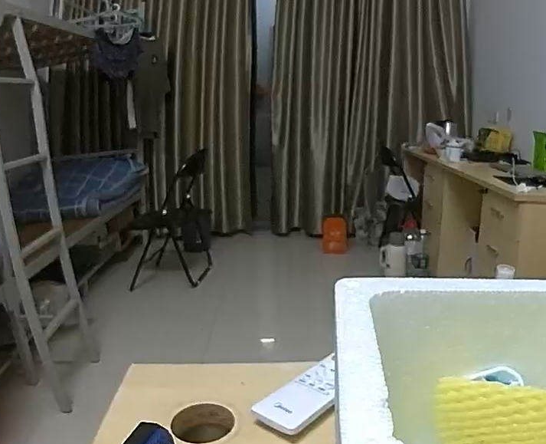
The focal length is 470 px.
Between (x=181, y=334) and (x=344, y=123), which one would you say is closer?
(x=181, y=334)

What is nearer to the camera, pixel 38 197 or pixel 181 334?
pixel 181 334

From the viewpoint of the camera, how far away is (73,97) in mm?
3535

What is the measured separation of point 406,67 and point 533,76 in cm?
118.5

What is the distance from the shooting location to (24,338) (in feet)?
5.52

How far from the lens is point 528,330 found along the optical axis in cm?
25.0

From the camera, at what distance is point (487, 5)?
2.97m

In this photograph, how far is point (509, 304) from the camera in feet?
0.82

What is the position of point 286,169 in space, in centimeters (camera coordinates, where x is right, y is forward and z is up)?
(9.9, 361.1, 39.7)

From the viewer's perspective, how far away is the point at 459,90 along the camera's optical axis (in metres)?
3.36

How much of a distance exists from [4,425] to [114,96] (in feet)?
8.88

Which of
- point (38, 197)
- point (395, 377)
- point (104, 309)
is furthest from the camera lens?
point (38, 197)

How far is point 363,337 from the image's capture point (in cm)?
20.1

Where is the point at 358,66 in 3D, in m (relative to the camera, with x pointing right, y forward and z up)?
(0.600, 3.428, 1.195)

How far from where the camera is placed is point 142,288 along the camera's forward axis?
8.936 feet

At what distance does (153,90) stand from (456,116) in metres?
2.28

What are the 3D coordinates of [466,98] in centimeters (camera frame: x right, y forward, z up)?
(145.5, 337.3, 100.0)

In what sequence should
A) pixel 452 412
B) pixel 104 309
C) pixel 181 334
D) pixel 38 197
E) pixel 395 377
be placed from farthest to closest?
1. pixel 38 197
2. pixel 104 309
3. pixel 181 334
4. pixel 395 377
5. pixel 452 412

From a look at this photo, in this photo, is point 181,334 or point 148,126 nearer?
point 181,334

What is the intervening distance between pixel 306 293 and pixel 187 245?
1095 mm

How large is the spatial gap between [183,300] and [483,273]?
1.56m

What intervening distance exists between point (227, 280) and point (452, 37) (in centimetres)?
246.7

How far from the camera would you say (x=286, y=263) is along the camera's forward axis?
308.7cm
